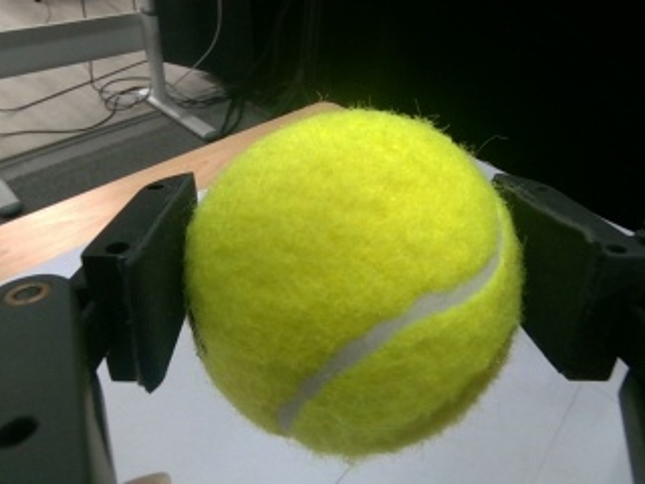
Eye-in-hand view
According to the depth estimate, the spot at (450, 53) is 1205 mm from the camera.
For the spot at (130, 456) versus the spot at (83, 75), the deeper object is the spot at (83, 75).
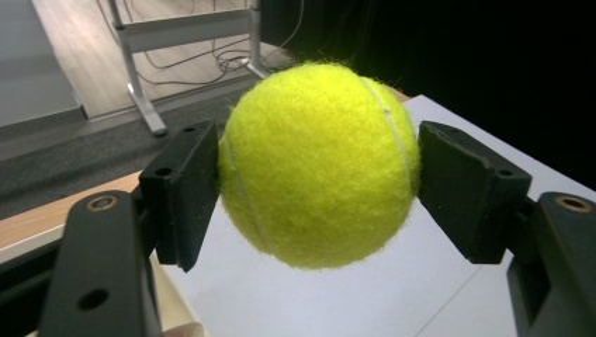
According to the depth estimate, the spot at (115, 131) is 1529 mm from the camera.
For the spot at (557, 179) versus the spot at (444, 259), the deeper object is the spot at (557, 179).
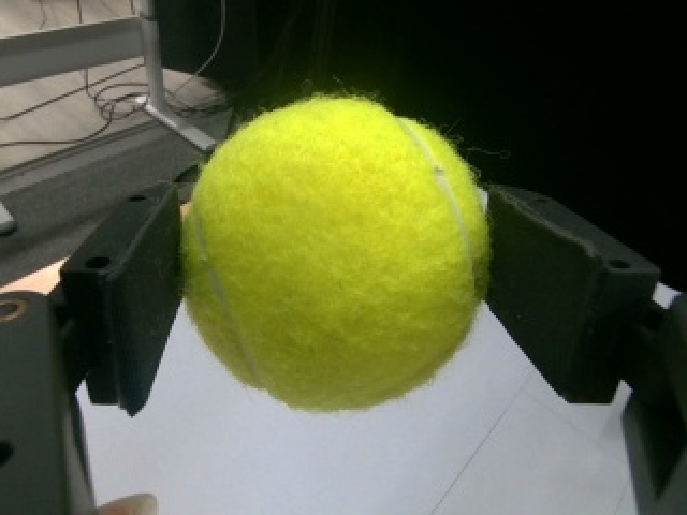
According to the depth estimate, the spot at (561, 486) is 353 mm from the camera.
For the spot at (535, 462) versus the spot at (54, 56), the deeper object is the spot at (54, 56).
